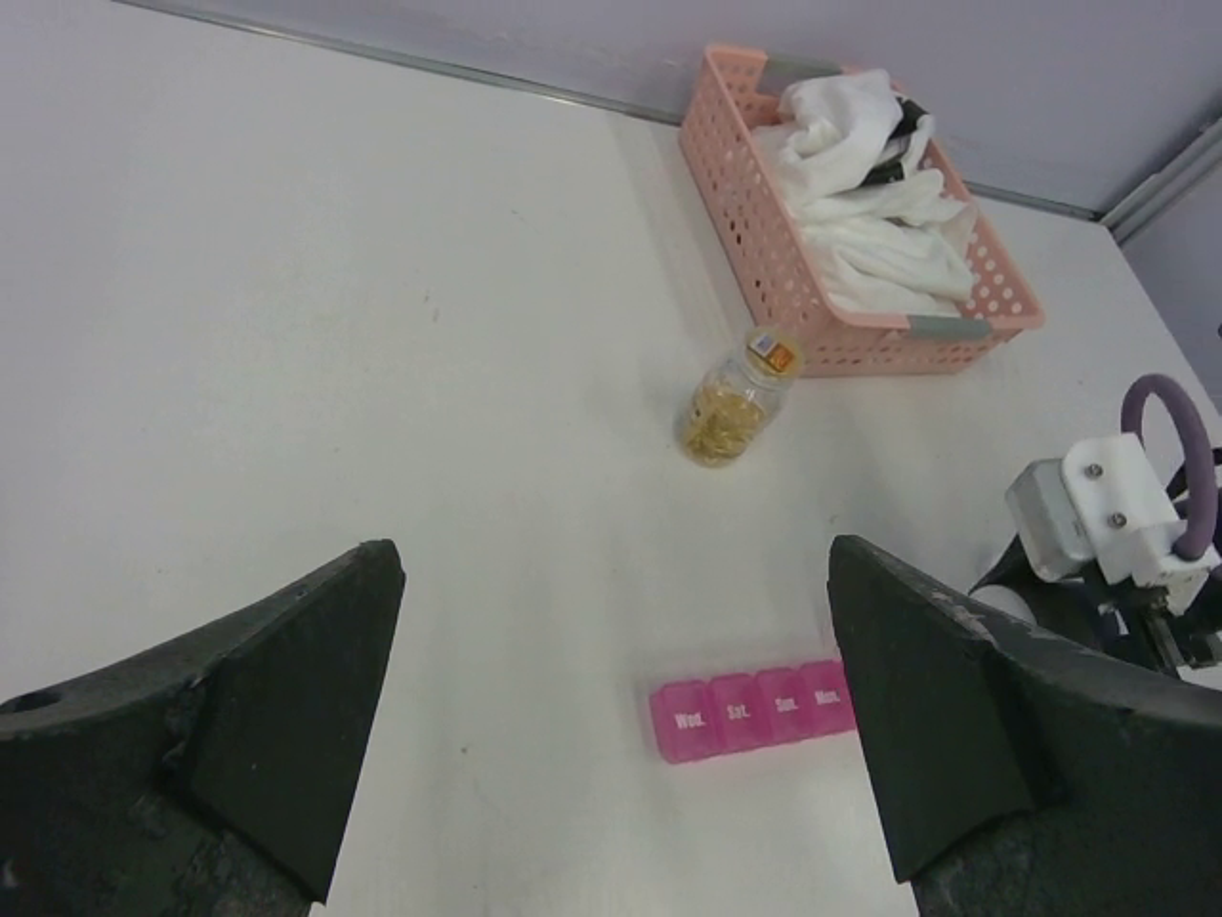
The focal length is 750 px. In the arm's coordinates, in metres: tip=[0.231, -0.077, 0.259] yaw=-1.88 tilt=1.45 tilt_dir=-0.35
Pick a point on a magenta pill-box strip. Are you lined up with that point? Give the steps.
Magenta pill-box strip: at (728, 715)
Spot straight below the gripper: (448, 769)
Gap right in the image ≈ 0.137 m
Gap up in the image ≈ 0.029 m
Image right, in the arm's axes = (cos(yaw), sin(yaw)) = (cos(-1.88), sin(-1.88)) = (-0.304, -0.953)
Image up, in the arm's axes = (-sin(yaw), cos(yaw)) = (0.953, -0.304)
Move = gap right × image right + gap up × image up = 0.137 × (-0.304, -0.953) + 0.029 × (0.953, -0.304) = (-0.014, -0.139) m
Target = tip + move = (0.231, -0.077) + (-0.014, -0.139) = (0.217, -0.216) m
Length of the move = √((-0.014)² + (-0.139)²) = 0.140 m
Lined up (within 0.02 m)? 0.140 ≥ 0.02, so no
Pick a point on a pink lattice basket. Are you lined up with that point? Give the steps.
Pink lattice basket: at (778, 277)
Spot straight below the gripper: (448, 769)
Gap right in the image ≈ 0.189 m
Gap up in the image ≈ 0.333 m
Image right, in the arm's axes = (cos(yaw), sin(yaw)) = (cos(-1.88), sin(-1.88)) = (-0.304, -0.953)
Image up, in the arm's axes = (-sin(yaw), cos(yaw)) = (0.953, -0.304)
Move = gap right × image right + gap up × image up = 0.189 × (-0.304, -0.953) + 0.333 × (0.953, -0.304) = (0.260, -0.281) m
Target = tip + move = (0.231, -0.077) + (0.260, -0.281) = (0.491, -0.358) m
Length of the move = √(0.260² + (-0.281)²) = 0.383 m
Lined up (within 0.02 m)? 0.383 ≥ 0.02, so no
